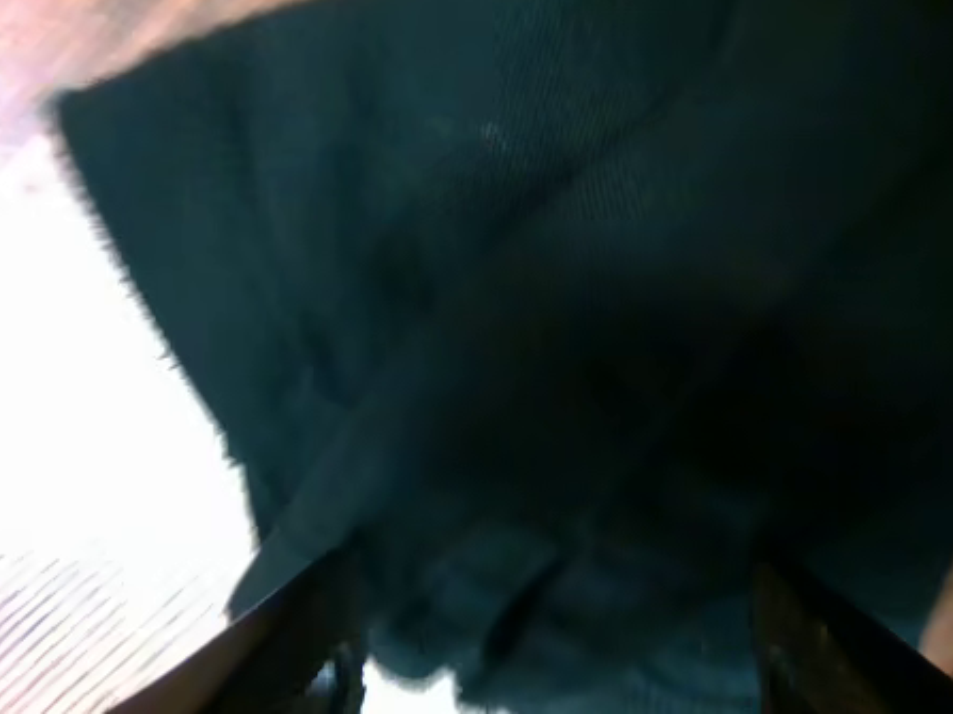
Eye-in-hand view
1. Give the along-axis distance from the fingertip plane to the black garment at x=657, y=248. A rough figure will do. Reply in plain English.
Looks like 1 inch.
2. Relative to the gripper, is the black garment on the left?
no
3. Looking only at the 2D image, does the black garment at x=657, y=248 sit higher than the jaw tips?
Yes.
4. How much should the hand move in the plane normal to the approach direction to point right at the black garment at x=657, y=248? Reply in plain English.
The gripper should go 15 mm right and 37 mm up.
